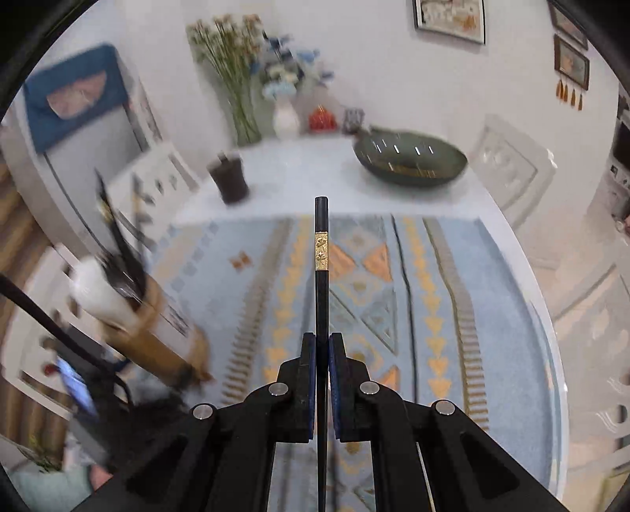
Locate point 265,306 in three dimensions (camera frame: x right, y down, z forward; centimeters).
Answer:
(-6.8, 3.7, 32.1)

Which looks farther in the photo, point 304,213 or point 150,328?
point 304,213

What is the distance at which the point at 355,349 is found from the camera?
0.887 feet

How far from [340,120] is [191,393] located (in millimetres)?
905

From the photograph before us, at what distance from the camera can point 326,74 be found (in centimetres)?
59.7

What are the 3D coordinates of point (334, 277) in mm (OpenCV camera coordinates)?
(25, -3, 346)

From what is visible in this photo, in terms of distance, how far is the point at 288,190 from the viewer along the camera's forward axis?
525 millimetres

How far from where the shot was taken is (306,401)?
0.247ft

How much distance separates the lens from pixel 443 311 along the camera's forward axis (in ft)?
0.910

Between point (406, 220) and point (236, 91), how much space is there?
725mm

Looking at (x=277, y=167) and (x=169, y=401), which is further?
(x=277, y=167)

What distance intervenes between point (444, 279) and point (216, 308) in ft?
1.095

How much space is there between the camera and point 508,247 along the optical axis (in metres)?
0.342

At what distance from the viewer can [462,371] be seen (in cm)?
23.0

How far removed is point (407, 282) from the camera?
12.51 inches

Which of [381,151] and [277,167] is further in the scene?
[277,167]

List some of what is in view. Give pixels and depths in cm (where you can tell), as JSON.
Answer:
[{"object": "gold band", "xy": [321, 252]}, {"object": "dark cup", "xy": [228, 177], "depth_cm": 45.9}, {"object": "holder", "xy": [158, 339], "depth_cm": 20.2}, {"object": "dark green bowl", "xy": [410, 162], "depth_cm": 49.7}]

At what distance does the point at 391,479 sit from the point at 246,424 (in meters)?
0.044
